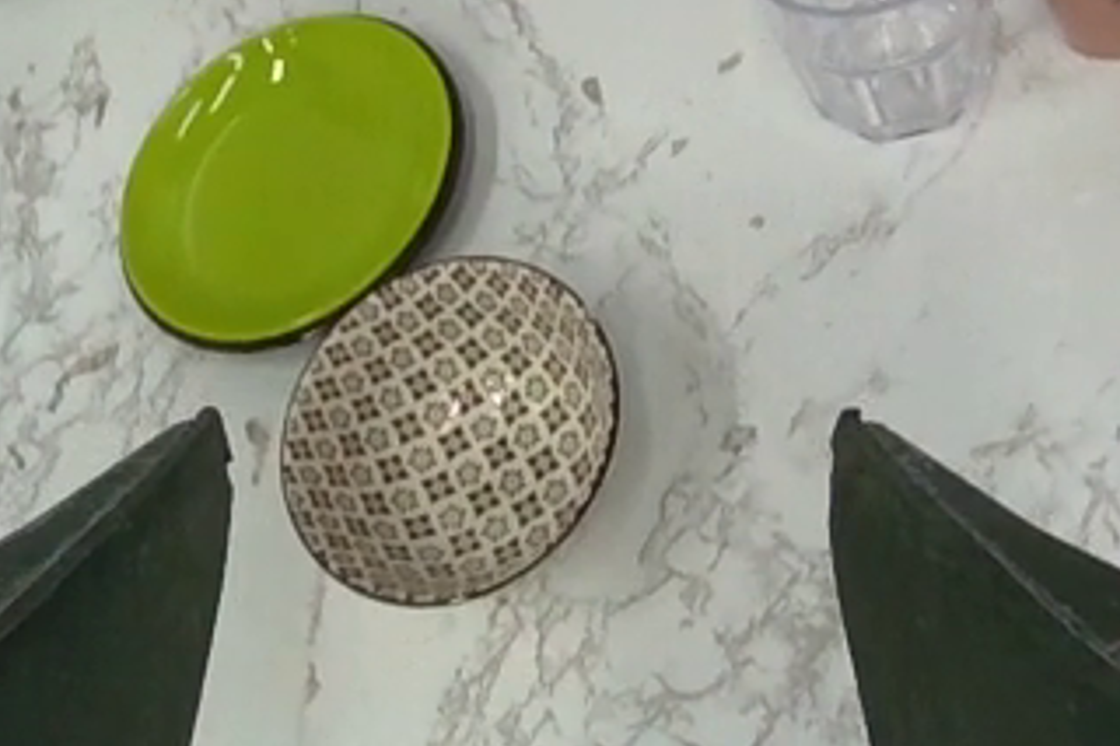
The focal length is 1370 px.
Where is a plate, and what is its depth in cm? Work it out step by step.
Position in the image: (295, 166)
Endpoints: (136, 292), (438, 65)
Size in the image = √((438 − 136)² + (292 − 65)²) = 378 px
True size ≈ 15.3 cm
Depth = focal length × true size / size in the image = 1370 × 15.3 / 378 = 55.5 cm
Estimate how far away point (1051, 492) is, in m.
0.42
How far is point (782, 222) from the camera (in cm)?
49.3
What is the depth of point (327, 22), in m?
0.59
